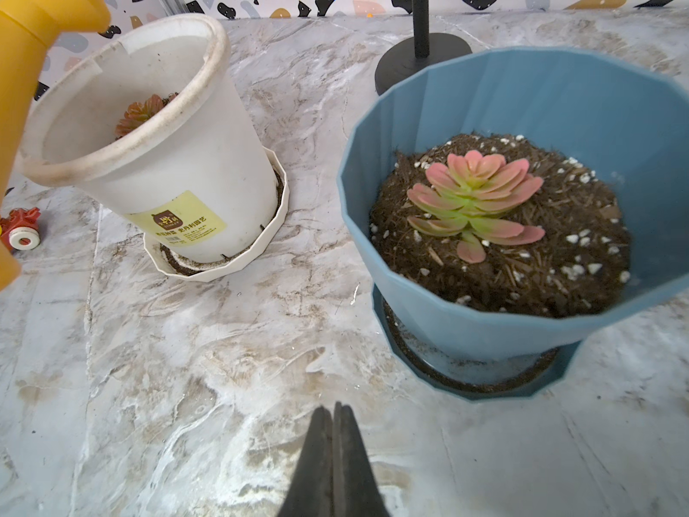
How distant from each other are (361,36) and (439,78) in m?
0.340

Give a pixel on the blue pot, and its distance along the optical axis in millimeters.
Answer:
[665,157], 122 millimeters

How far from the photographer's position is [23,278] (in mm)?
346

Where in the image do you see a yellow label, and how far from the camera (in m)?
(175, 218), 0.205 m

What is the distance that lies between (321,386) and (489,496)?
115mm

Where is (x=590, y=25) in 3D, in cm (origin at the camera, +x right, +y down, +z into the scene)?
(27.1, -24.0, 32.9)

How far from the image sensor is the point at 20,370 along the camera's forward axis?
281 mm

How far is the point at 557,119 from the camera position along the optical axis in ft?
0.518

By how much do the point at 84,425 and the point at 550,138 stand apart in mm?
397

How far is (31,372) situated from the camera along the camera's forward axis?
278mm

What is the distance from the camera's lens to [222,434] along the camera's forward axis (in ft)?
0.699

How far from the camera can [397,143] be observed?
0.176 meters

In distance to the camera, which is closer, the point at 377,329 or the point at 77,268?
the point at 377,329

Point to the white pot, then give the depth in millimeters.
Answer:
(195, 170), 191 millimeters

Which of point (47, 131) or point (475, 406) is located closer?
point (475, 406)

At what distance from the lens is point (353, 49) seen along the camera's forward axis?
1.354 feet

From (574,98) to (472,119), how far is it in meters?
0.048

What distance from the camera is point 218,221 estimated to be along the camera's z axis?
0.226 meters

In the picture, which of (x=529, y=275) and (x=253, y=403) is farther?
(x=253, y=403)

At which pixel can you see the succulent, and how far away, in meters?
(474, 201), 0.145 meters

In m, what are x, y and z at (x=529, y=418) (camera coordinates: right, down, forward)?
(0.112, 0.090, 0.181)
